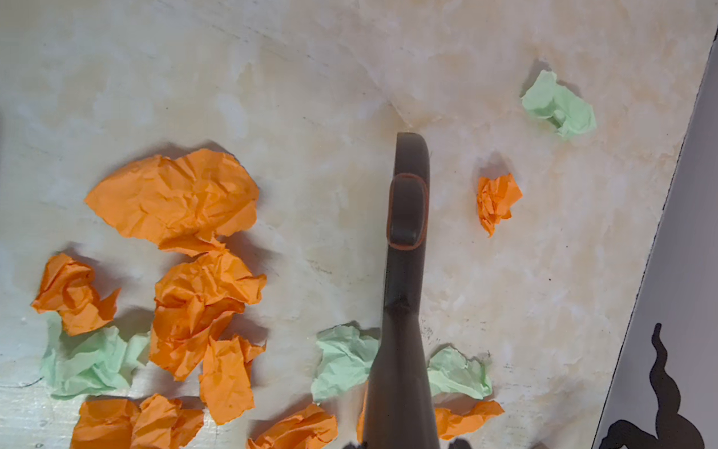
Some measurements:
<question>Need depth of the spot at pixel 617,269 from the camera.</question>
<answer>roughly 14.5 inches</answer>
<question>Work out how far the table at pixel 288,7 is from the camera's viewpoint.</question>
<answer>roughly 9.8 inches</answer>
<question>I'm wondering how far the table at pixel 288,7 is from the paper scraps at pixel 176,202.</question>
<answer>roughly 5.1 inches</answer>
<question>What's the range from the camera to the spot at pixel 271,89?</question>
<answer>roughly 9.9 inches</answer>
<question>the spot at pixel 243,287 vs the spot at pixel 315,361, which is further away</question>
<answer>the spot at pixel 315,361</answer>
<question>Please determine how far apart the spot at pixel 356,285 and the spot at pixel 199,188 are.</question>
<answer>roughly 4.6 inches</answer>
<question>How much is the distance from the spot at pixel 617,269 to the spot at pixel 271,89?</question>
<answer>roughly 14.3 inches</answer>
